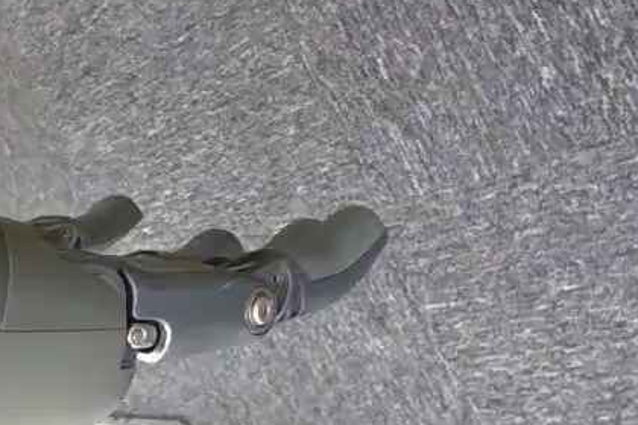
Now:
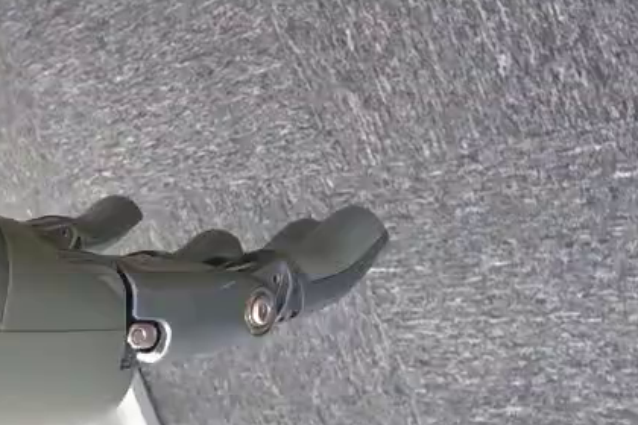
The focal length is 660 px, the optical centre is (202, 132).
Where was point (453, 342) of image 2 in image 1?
[527, 377]
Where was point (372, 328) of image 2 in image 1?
[438, 369]
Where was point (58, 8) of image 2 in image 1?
[86, 68]
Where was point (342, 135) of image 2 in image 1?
[385, 167]
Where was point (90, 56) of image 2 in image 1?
[121, 113]
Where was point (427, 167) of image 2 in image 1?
[478, 192]
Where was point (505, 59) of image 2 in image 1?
[548, 71]
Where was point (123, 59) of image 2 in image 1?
[154, 112]
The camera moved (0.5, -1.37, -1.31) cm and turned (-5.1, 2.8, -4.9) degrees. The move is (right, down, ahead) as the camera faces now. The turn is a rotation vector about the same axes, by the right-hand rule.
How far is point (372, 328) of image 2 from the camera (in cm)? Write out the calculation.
Match in image 1: (438, 369)
Lens distortion: small
Corrected for the turn = (438, 369) rotated by (5.1, -2.8, 4.9) degrees = (379, 319)
Shift in y = 319 - 328 = -9 px, too small to triangulate
Depth ≈ 77.2 cm
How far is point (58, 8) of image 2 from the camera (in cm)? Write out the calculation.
Match in image 1: (86, 68)
Lens distortion: small
Corrected for the turn = (86, 68) rotated by (5.1, -2.8, 4.9) degrees = (59, -4)
Shift in y = -4 - 8 = -12 px
Pixels from centre = -4 - 132 = -136 px
Depth = (focal length * move down - pixels from centre * move ahead) / shift = (660 * (-1.37) - (-136) * (-1.31)) / (-12) = (-904.2 - 178.16) / (-12) = -1082.36 / (-12) = 90.2 cm
